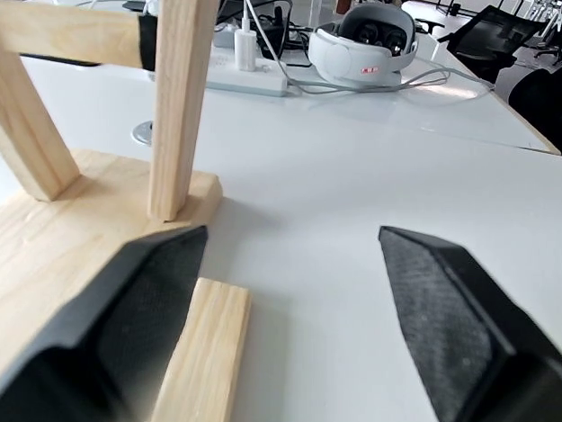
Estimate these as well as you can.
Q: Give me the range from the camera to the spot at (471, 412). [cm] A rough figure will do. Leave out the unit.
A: 5
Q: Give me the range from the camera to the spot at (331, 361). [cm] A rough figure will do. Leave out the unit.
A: 17
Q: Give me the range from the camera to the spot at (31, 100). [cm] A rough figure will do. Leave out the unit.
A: 19
